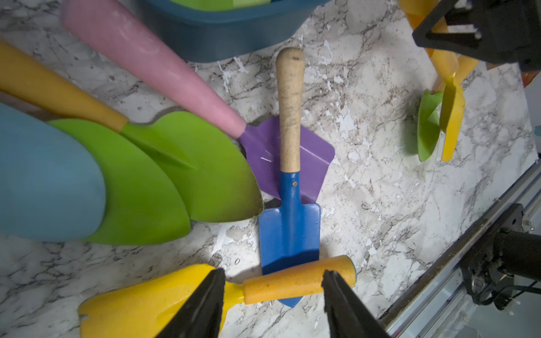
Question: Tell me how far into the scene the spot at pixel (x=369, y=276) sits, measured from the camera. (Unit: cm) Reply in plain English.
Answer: Close to 22.4 centimeters.

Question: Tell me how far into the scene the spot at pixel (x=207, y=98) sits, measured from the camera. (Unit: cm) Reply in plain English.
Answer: Close to 12.4 centimeters.

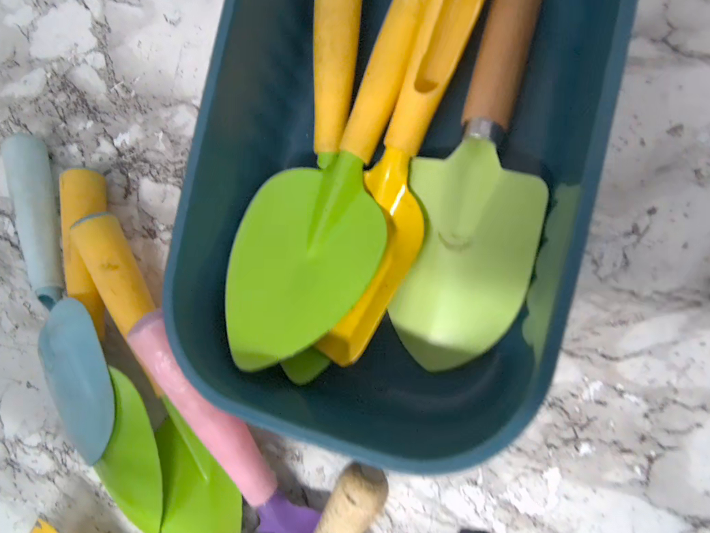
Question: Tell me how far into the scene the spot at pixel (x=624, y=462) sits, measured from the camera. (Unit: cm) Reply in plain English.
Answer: Close to 20.3 centimeters.

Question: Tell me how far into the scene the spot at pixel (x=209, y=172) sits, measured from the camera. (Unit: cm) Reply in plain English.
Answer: Close to 21.2 centimeters.

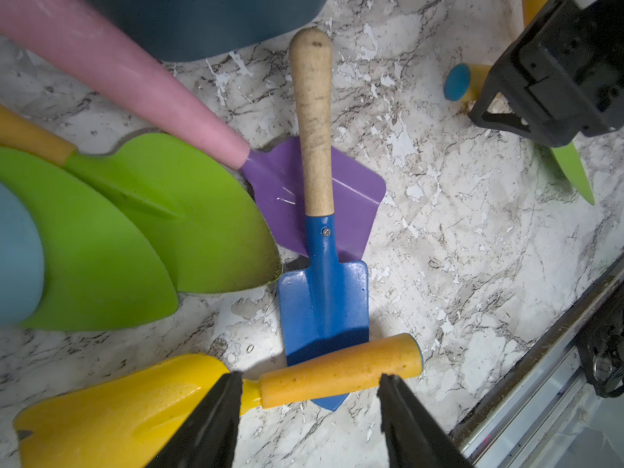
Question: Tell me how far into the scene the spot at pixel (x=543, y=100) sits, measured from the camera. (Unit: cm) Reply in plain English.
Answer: Close to 14.2 centimeters.

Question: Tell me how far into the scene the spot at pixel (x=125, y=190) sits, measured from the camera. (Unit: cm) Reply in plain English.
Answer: Close to 13.1 centimeters.

